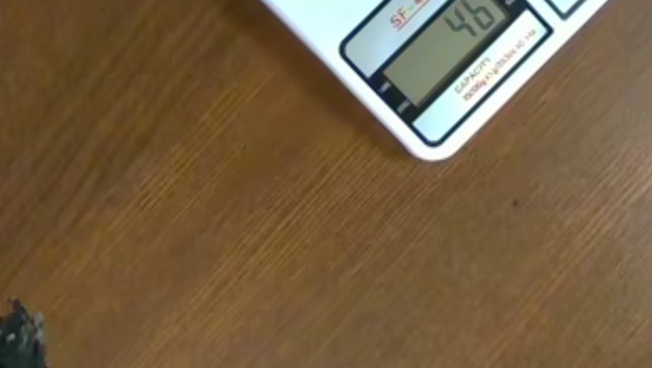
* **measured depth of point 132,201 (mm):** 295
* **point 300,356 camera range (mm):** 297
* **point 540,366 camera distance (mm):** 293
